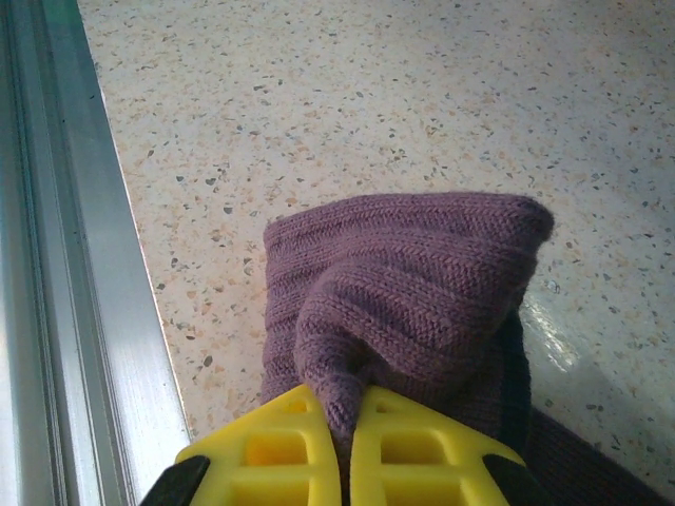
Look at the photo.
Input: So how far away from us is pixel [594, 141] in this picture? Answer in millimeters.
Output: 179 mm
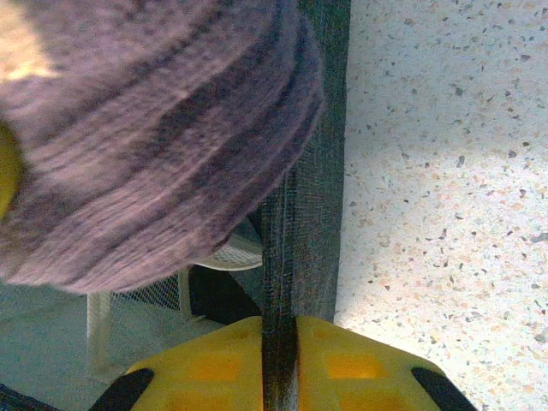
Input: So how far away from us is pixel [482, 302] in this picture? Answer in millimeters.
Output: 153 mm
